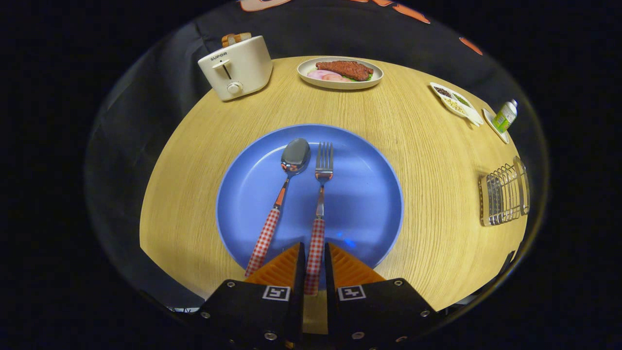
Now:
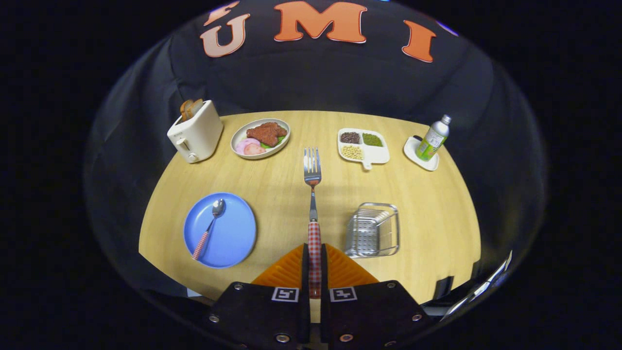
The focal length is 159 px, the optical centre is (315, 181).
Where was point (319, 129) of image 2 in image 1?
[406, 78]
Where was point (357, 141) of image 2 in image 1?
[451, 97]
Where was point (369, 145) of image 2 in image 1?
[463, 104]
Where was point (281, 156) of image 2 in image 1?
[379, 92]
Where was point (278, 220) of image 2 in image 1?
[412, 176]
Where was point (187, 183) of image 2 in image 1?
[221, 126]
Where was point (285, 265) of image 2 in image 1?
on the gripper
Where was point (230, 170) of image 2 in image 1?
[303, 101]
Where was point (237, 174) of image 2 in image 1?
[319, 106]
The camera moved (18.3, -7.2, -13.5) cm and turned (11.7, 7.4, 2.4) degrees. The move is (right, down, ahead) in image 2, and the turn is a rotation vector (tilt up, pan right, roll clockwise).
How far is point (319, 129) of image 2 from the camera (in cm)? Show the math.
Match in image 1: (406, 78)
Lens distortion: too large to triangulate
Depth by eye: about 51.9 cm
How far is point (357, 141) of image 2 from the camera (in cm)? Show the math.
Match in image 1: (451, 97)
Lens distortion: too large to triangulate
Depth by eye: about 46.1 cm
